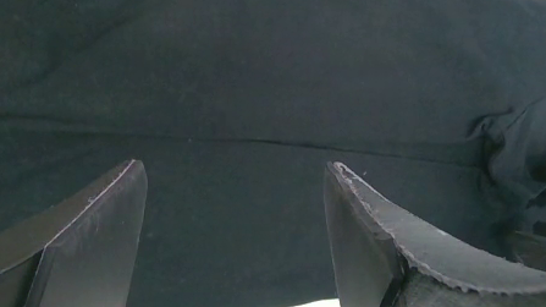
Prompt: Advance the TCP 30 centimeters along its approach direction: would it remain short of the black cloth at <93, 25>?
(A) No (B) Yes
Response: A

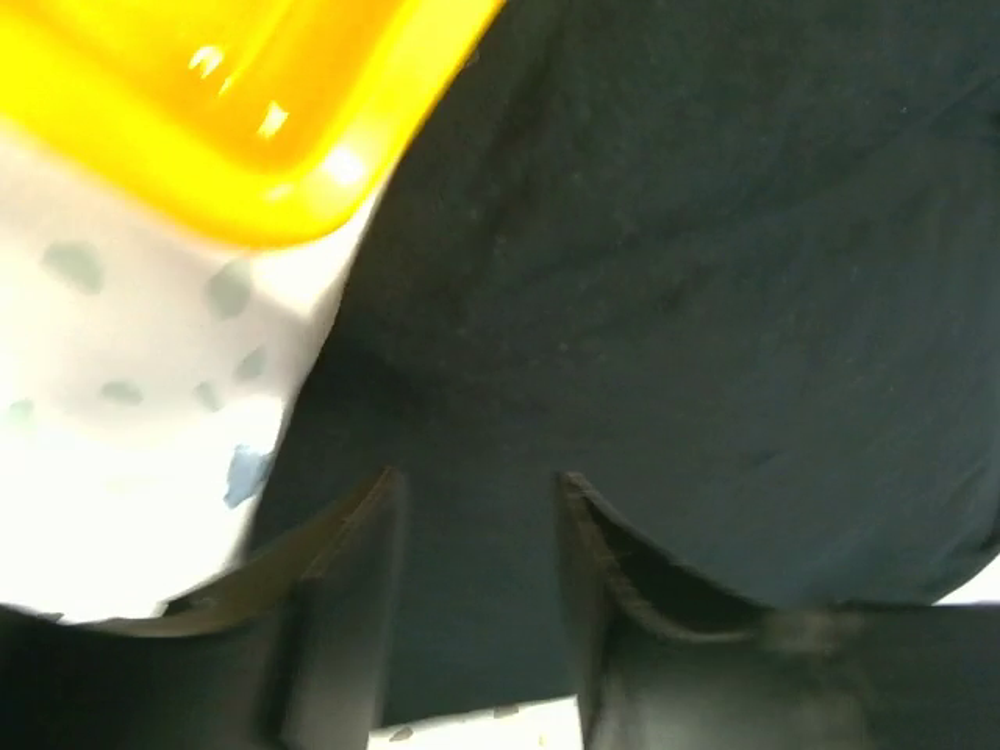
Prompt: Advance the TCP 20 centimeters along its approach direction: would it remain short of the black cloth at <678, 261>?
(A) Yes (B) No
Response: B

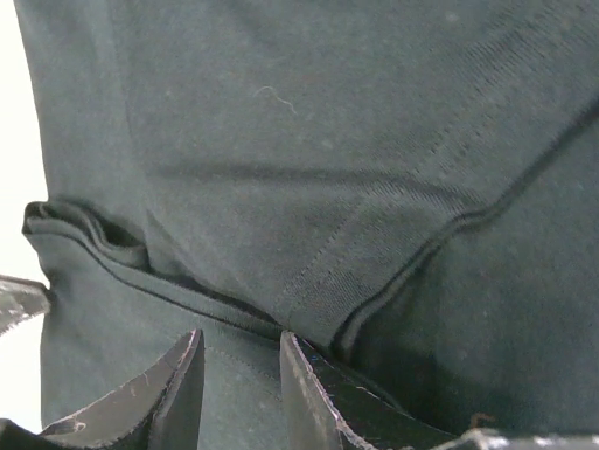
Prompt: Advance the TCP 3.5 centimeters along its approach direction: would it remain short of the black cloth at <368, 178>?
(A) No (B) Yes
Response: A

